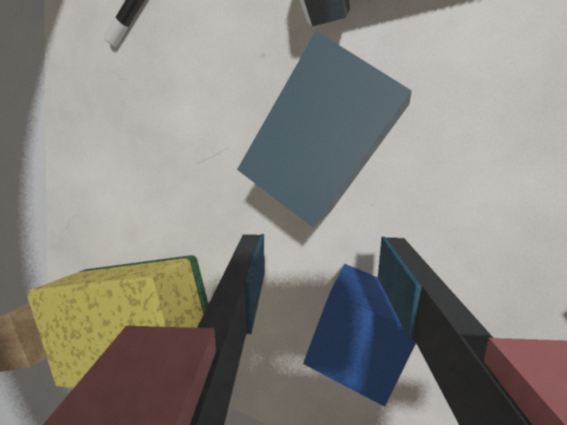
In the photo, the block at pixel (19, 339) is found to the left of the gripper.
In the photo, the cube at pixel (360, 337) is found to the right of the gripper.
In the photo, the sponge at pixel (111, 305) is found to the left of the gripper.
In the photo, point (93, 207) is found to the left of the gripper.
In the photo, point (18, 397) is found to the left of the gripper.
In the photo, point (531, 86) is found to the right of the gripper.
